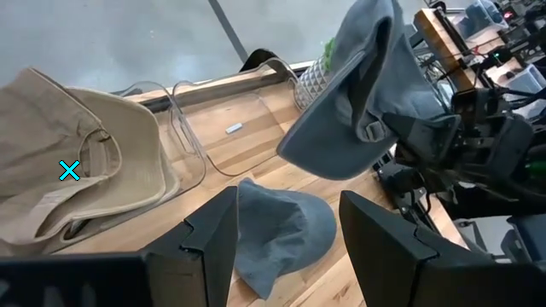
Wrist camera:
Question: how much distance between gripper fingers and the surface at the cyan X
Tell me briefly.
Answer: Around 37.3 cm to the surface at the cyan X.

